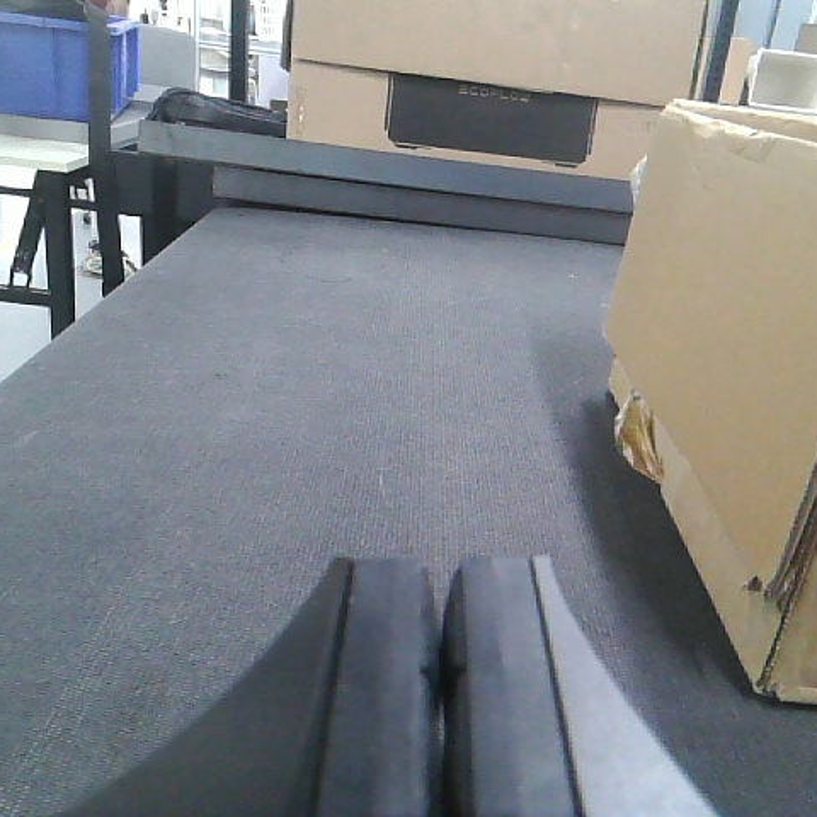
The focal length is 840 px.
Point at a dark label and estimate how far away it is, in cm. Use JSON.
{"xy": [491, 121], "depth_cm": 96.6}
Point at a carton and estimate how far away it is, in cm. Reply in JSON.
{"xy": [753, 307], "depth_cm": 34.6}
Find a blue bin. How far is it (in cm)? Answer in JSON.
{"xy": [26, 58], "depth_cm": 131.4}
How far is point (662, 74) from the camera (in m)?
0.96
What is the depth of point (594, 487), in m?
0.46
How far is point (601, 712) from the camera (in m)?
0.07
